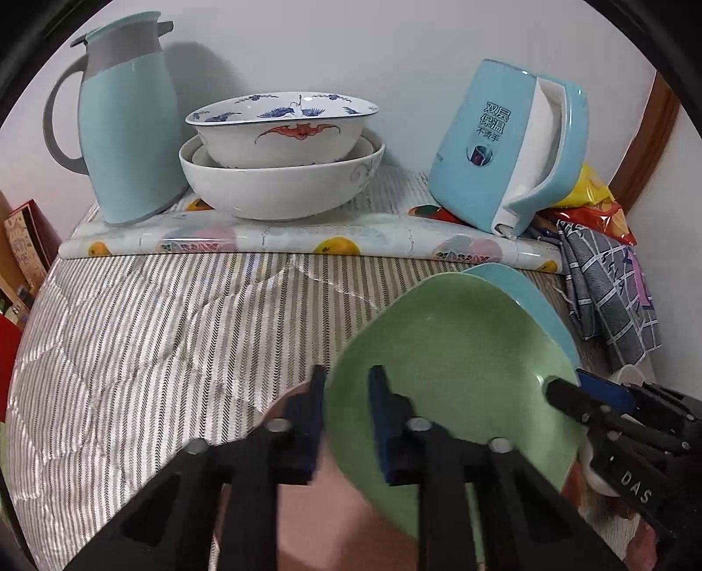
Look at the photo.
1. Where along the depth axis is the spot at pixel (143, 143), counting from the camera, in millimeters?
169
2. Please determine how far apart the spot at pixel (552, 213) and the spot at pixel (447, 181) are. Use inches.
7.4
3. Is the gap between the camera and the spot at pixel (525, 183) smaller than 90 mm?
nope
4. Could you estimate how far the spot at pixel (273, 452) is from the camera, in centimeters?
6.9
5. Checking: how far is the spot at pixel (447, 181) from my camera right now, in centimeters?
26.2
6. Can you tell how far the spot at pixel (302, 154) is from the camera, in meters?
0.171
